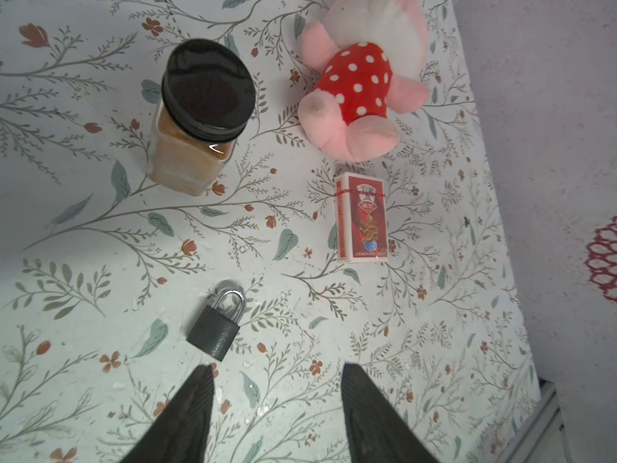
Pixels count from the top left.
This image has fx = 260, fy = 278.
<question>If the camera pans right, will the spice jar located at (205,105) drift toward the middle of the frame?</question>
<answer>No.</answer>
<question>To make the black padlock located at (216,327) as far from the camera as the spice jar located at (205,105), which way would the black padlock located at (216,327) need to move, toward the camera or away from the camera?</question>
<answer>Toward the camera.</answer>
